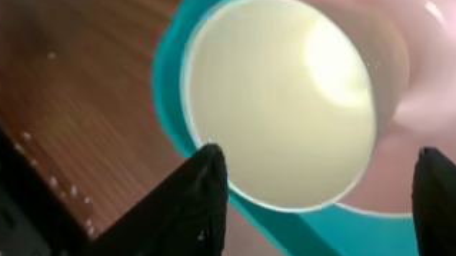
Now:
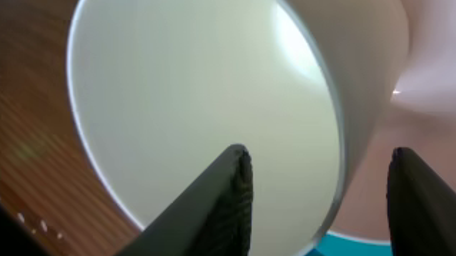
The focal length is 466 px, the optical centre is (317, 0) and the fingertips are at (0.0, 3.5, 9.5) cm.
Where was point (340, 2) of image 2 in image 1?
[370, 42]
